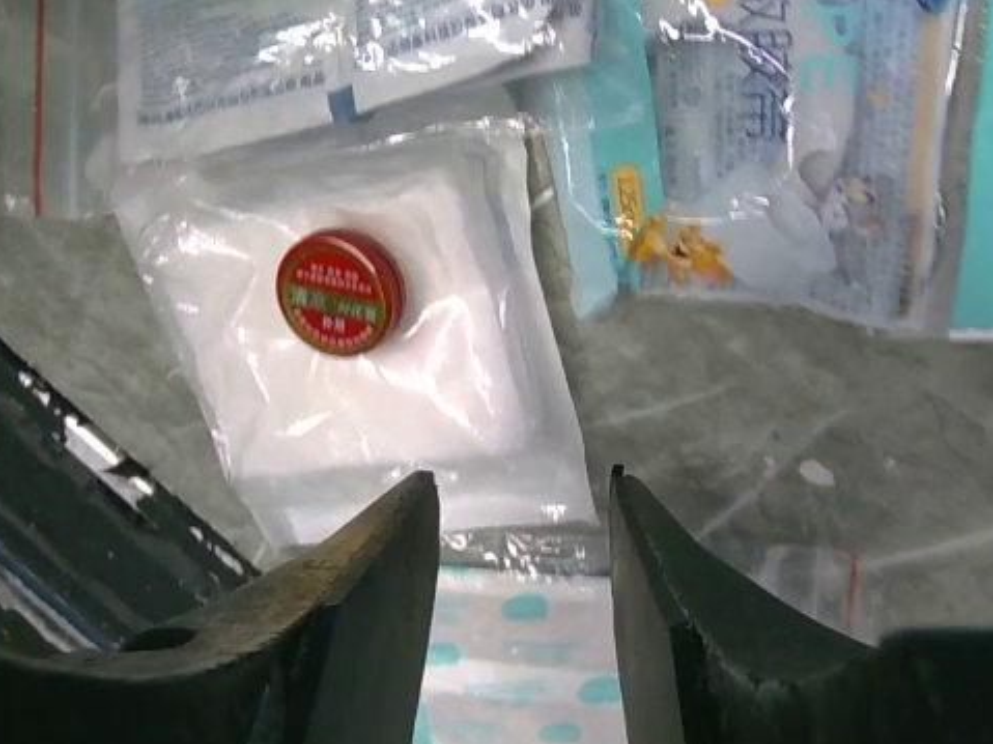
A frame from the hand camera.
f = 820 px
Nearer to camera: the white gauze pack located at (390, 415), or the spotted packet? white gauze pack
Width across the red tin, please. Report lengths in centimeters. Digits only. 2.5
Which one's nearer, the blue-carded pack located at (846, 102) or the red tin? blue-carded pack
